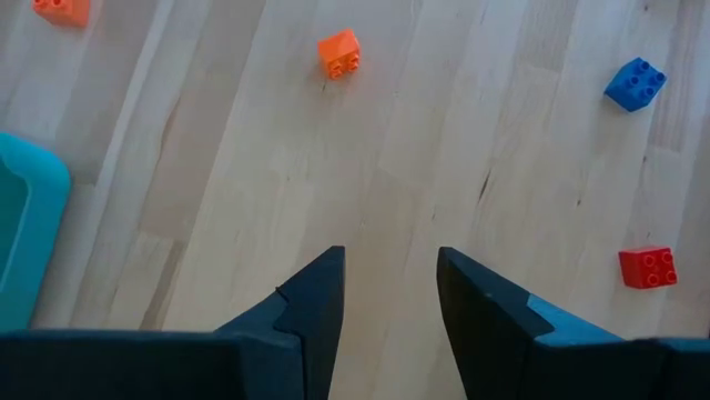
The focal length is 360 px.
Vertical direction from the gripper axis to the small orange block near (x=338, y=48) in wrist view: up
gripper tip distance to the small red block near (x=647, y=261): 314 mm
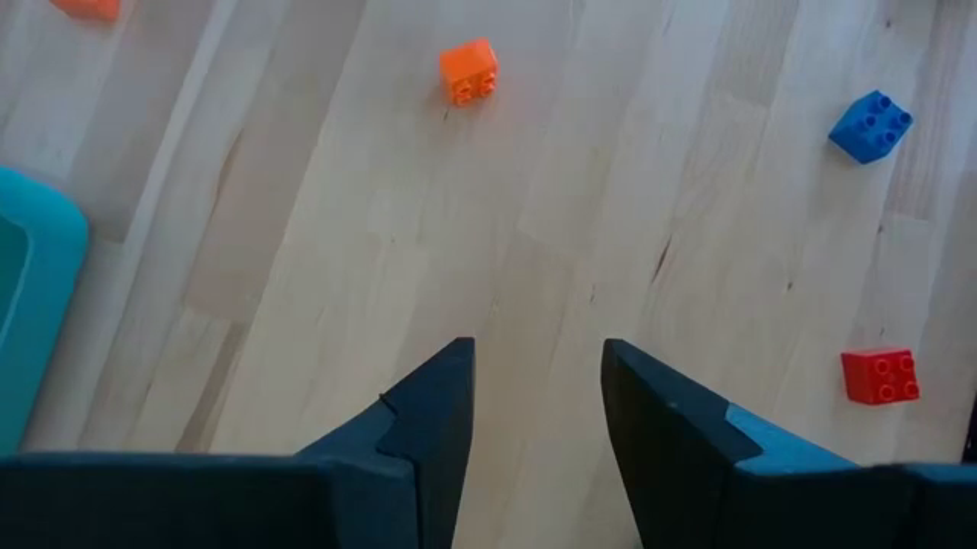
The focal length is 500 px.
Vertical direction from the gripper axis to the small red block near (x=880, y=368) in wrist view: down
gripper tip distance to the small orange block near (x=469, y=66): 253 mm
